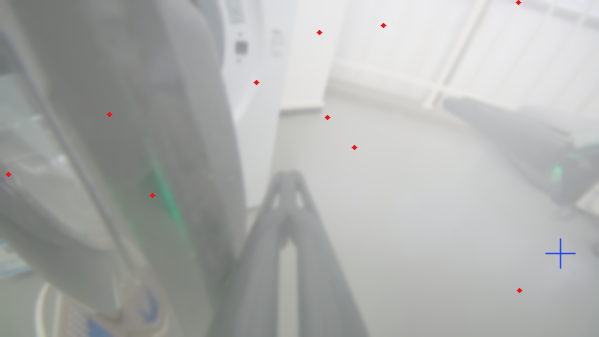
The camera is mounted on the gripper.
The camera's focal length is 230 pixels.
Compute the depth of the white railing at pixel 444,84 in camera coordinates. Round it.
about 170 centimetres

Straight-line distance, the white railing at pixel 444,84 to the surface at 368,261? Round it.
about 162 centimetres

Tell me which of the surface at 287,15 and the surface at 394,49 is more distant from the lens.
the surface at 394,49

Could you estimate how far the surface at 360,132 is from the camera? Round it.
about 133 centimetres

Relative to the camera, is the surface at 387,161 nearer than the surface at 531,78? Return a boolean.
true

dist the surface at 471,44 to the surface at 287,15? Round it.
about 171 centimetres

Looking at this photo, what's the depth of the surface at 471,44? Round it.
about 151 centimetres

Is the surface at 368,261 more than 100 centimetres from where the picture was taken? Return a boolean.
false

